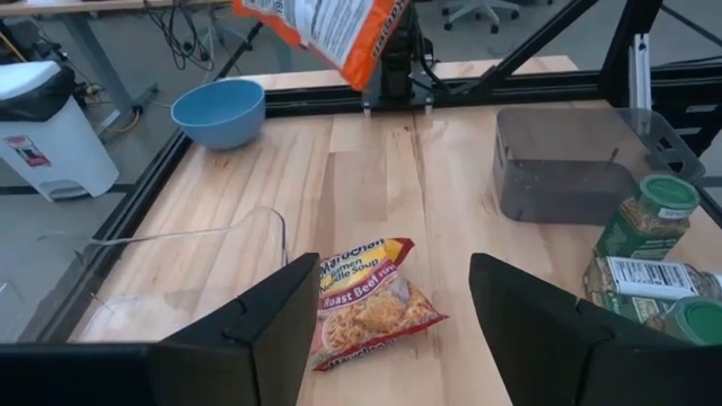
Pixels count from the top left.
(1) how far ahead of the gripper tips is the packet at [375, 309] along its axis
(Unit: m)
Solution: About 0.180 m along the axis.
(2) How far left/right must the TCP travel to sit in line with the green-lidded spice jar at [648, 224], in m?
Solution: Estimate: 0.239 m right.
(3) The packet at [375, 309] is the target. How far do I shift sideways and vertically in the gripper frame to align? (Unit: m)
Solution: Move the gripper 0.001 m left and 0.144 m down.
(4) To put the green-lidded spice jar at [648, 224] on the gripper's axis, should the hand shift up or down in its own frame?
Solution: It's down.
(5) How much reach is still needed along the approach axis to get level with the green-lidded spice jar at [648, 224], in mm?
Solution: About 197 mm.
